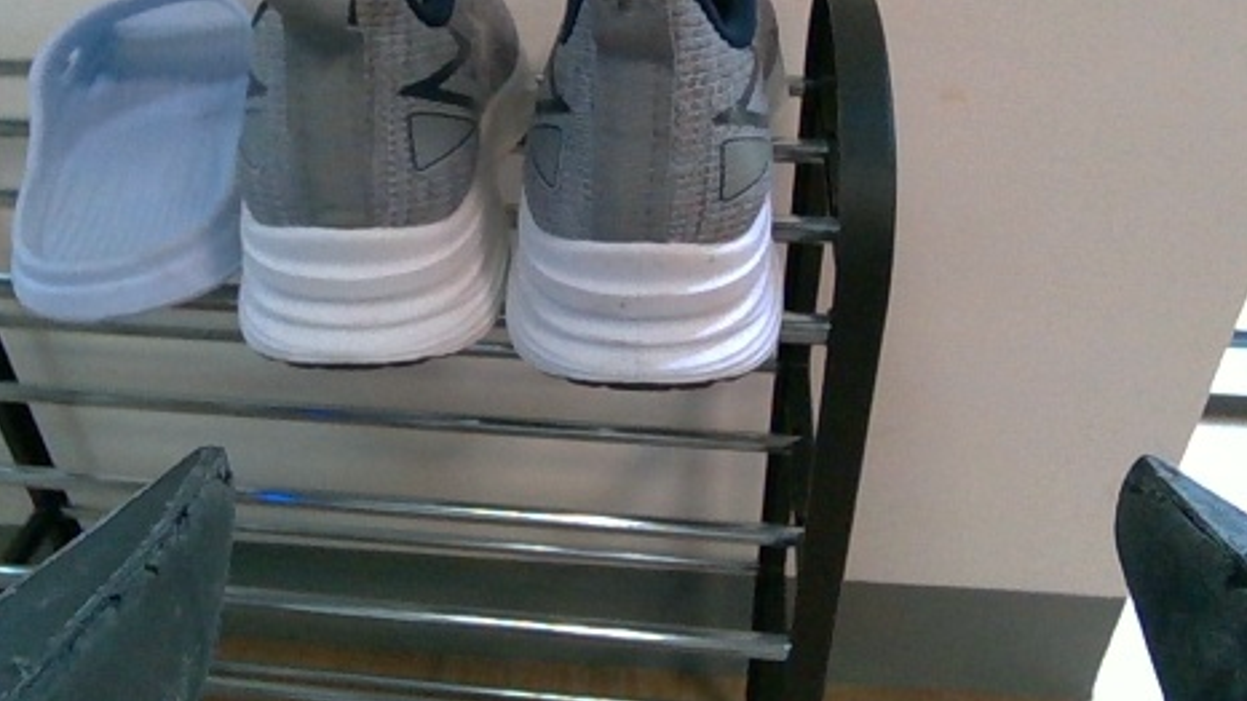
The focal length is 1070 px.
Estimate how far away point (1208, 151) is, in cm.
52.5
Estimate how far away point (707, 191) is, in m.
0.295
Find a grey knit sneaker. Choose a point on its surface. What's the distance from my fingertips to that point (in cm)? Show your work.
Where the fingertips would meet: at (673, 484), depth ~ 10.0 cm
Grey knit sneaker: at (646, 284), depth ~ 30.3 cm
Ahead = object depth - fingertip depth = 30.3 - 10.0 = 20.3 cm
Right of the fingertips ~ 0.8 cm
Down from the fingertips ~ -1.1 cm
Distance = sqrt(ahead**2 + right**2 + down**2) = sqrt(20.3**2 + 0.8**2 + (-1.1)**2) = 20.3 cm
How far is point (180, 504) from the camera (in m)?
0.088
